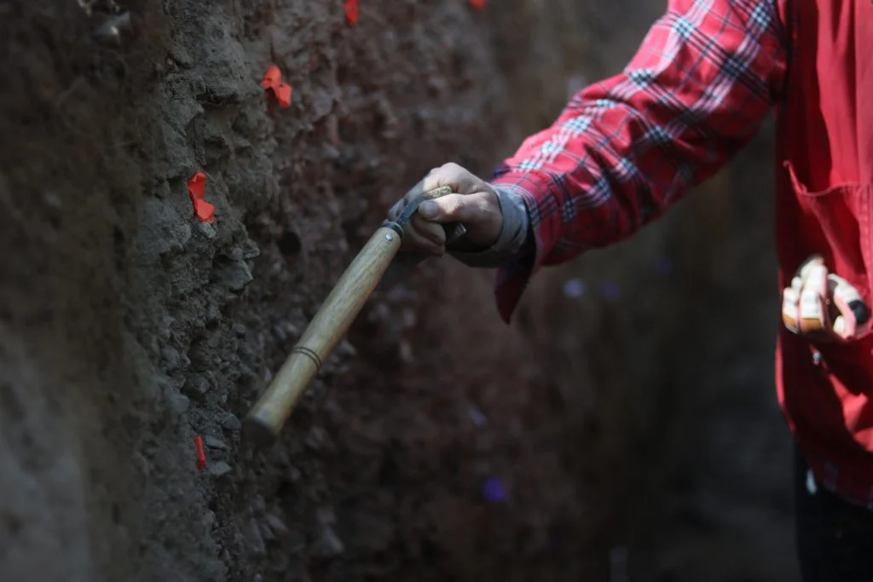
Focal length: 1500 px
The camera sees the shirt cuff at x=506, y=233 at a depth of 1.30 metres.
